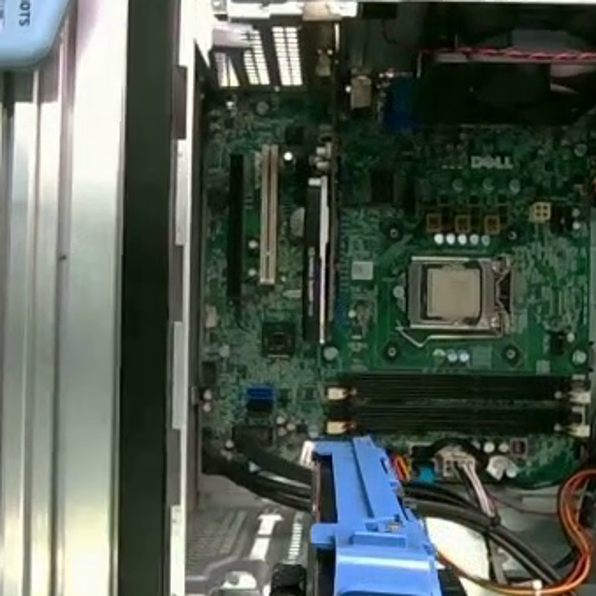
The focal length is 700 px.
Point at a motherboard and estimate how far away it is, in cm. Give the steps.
Pixel: (401, 266)
Opposite edges: (203, 270), (593, 287)
Size in the image = √((593 - 203)² + (287 - 270)²) = 390 px
True size ≈ 24.6 cm
Depth = focal length × true size / size in the image = 700 × 24.6 / 390 = 44.2 cm
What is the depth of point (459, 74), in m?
0.315
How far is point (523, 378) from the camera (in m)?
0.431
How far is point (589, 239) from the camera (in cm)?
43.8
